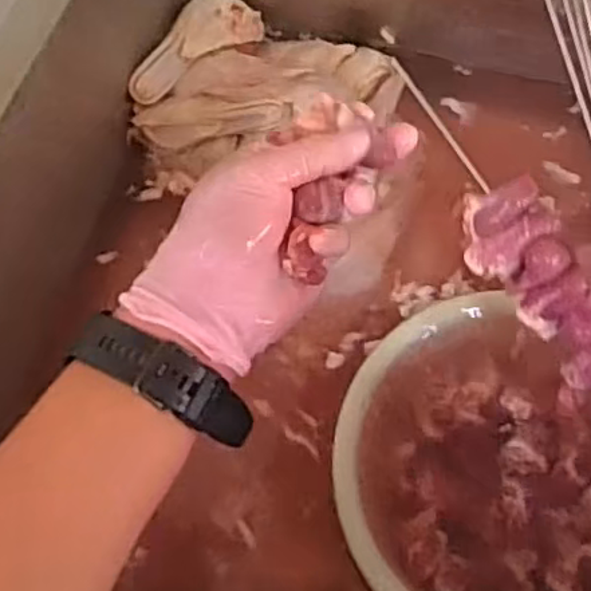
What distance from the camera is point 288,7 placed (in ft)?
2.45

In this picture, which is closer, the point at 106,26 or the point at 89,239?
the point at 106,26

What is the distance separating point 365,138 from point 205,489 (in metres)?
0.31

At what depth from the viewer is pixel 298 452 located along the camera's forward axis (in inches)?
24.36

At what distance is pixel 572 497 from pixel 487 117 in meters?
0.34

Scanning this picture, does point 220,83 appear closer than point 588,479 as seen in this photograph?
No

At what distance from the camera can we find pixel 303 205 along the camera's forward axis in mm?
386

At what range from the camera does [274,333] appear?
394 millimetres

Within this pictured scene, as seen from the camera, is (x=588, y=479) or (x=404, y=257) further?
(x=404, y=257)

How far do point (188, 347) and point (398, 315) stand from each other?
0.29 meters

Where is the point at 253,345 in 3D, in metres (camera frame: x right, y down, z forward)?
(-0.017, 0.021, 0.386)

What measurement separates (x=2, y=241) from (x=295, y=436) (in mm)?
243

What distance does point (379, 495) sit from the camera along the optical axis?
582 millimetres

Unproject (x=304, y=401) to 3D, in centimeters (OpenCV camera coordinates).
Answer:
(1.0, 7.8, 63.1)

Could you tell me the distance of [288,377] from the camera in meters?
0.64

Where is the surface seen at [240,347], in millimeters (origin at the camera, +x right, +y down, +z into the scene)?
(-23, 22, 382)

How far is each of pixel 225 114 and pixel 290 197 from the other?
309 millimetres

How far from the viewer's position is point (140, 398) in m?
0.36

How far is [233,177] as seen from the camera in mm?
383

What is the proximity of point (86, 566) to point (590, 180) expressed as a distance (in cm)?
52.3

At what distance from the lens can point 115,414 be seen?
0.36 meters
